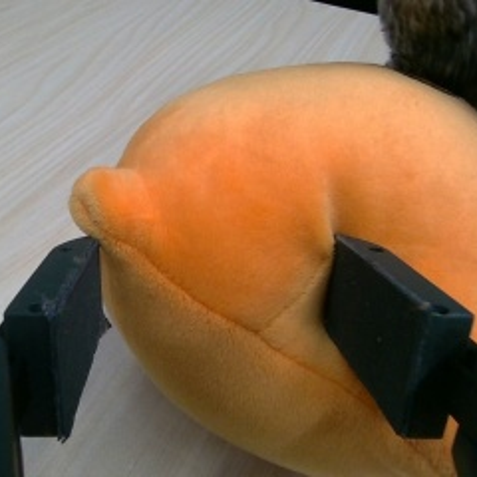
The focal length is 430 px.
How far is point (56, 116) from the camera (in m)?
0.273
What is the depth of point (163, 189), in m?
0.097
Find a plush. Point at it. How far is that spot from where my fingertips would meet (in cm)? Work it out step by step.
Where the fingertips would meet: at (213, 267), depth ≈ 11.4 cm
Plush: at (313, 199), depth ≈ 9.4 cm
Ahead = object depth − fingertip depth = 9.4 − 11.4 = -2.0 cm
Right of the fingertips ≈ 2.0 cm
Down from the fingertips ≈ -1.6 cm
Straight-line distance = √(ahead² + right² + down²) = √((-2.0)² + 2.0² + (-1.6)²) = 3.2 cm
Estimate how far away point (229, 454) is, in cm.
14.3
